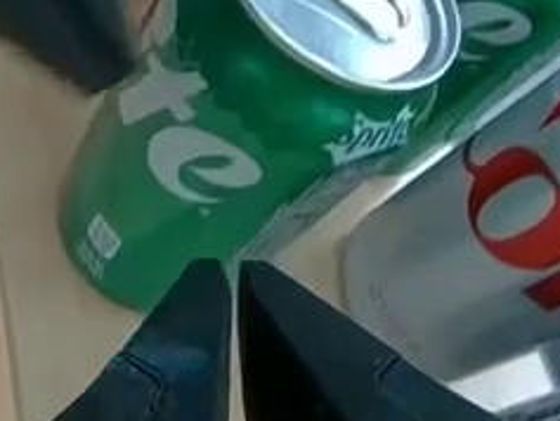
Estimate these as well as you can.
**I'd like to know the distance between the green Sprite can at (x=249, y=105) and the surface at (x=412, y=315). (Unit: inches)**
4.7

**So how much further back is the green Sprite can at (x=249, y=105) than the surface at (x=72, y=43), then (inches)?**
1.6

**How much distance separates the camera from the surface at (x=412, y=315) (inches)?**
9.7

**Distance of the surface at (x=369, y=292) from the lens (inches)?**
10.2

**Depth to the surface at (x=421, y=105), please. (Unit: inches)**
6.3

